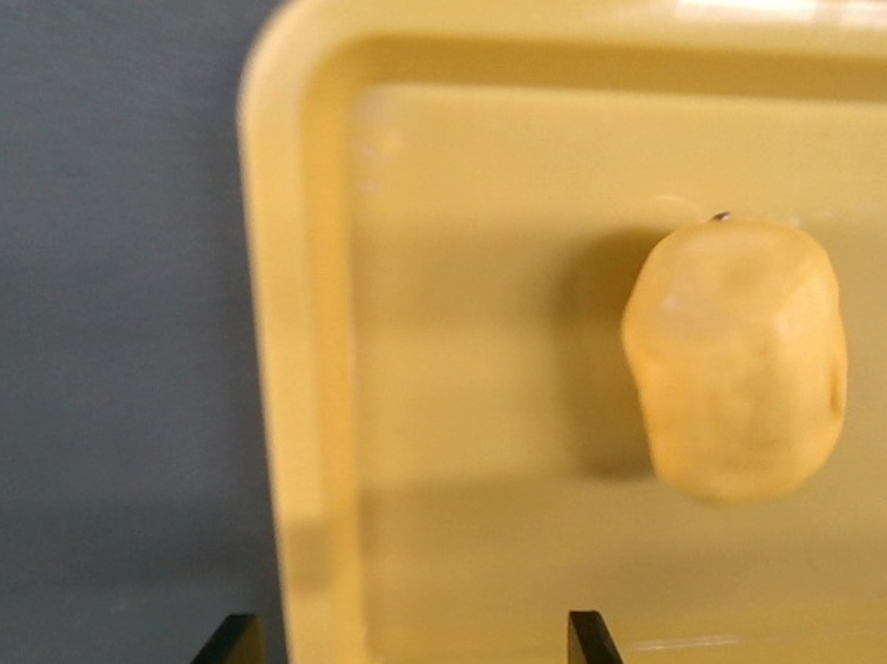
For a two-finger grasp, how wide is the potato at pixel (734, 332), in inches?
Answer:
2.3 inches
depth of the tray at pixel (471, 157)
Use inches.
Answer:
7.8 inches
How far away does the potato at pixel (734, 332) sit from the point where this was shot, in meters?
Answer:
0.179 meters
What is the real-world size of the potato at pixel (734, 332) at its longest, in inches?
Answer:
3.3 inches
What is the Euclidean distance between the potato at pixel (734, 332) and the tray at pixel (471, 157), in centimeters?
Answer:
9.0 centimeters
